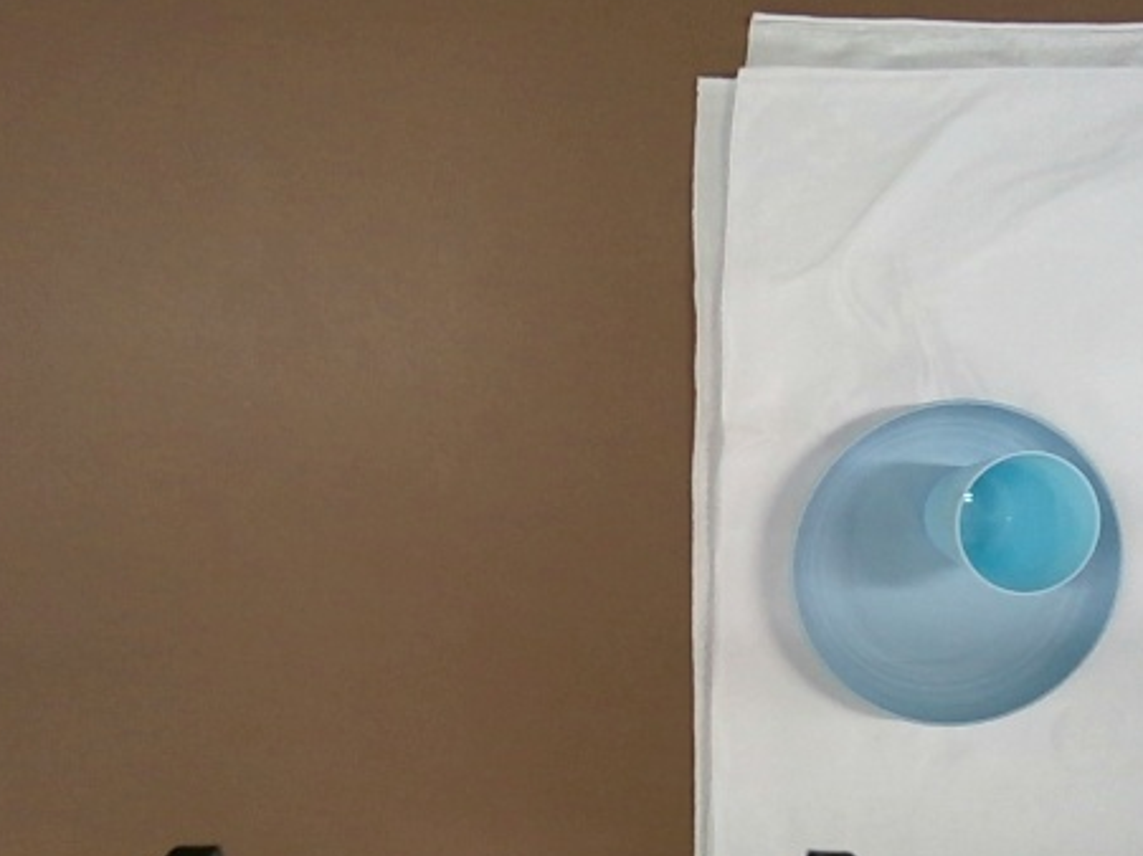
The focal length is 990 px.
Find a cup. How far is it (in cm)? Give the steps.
Position in the image: (1025, 522)
Edges: (928, 522), (1098, 522)
Apparent span = 1098 - 928 = 170 px
Actual span ≈ 9.3 cm
Depth = focal length · actual span / apparent span = 990 · 9.3 / 170 = 54.2 cm
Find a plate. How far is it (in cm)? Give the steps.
Position in the image: (885, 606)
Edges: (794, 562), (1118, 562)
Apparent span = 1118 - 794 = 324 px
Actual span ≈ 19.4 cm
Depth = focal length · actual span / apparent span = 990 · 19.4 / 324 = 59.3 cm
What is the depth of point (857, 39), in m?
0.571
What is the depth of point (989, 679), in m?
0.604
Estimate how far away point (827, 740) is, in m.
0.625
